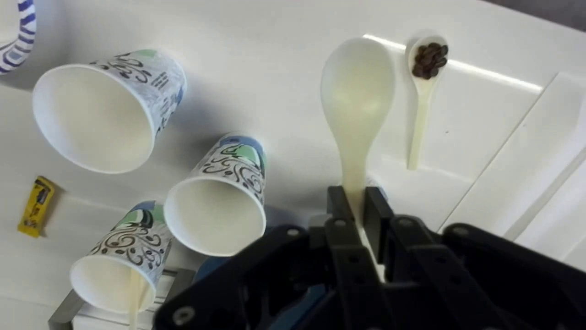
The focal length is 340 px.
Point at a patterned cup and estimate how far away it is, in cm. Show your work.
Location: (133, 248)
Endpoints: (106, 235), (155, 287)
Span in pixels = √((155 - 106)² + (287 - 235)²) = 71 px
True span ≈ 7.7 cm
Depth = focal length · true span / span in pixels = 340 · 7.7 / 71 = 36.9 cm
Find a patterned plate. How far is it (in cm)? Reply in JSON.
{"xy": [15, 51], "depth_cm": 30.6}
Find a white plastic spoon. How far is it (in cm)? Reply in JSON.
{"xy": [424, 85], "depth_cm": 32.6}
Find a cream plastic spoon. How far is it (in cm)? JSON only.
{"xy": [359, 74], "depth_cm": 17.1}
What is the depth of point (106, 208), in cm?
44.0
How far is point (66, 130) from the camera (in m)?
0.265
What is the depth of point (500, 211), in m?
0.407
